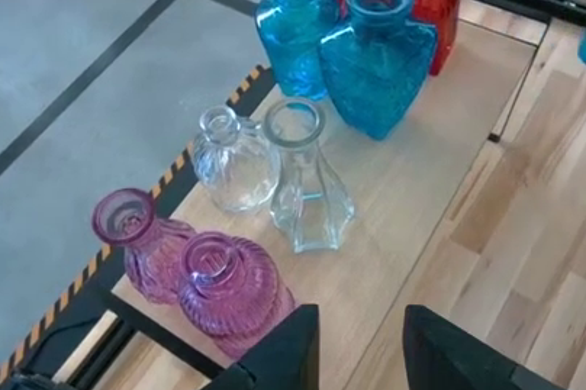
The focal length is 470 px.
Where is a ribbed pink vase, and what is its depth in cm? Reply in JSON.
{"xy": [237, 297], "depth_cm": 25.6}
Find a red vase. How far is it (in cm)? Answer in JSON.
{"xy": [435, 7], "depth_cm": 38.0}
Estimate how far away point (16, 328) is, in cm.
141.4
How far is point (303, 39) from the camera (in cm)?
37.5
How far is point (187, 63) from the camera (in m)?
1.807
